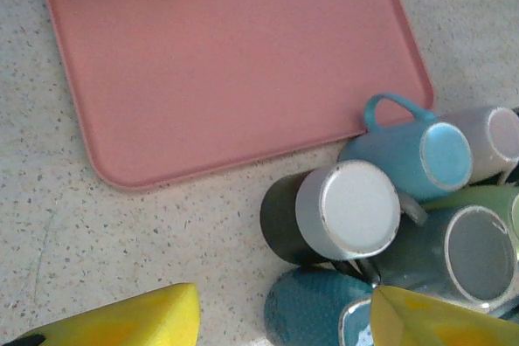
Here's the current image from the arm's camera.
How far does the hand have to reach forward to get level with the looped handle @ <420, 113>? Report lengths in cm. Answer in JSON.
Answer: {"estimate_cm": 22.0}
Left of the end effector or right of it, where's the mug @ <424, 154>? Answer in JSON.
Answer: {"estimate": "right"}
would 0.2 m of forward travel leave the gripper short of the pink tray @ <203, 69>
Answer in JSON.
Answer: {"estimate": true}
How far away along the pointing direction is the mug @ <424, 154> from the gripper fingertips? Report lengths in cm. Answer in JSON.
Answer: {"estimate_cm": 17.8}
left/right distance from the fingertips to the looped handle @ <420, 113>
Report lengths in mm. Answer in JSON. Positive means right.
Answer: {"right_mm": 116}
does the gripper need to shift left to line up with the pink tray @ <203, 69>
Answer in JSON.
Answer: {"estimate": true}
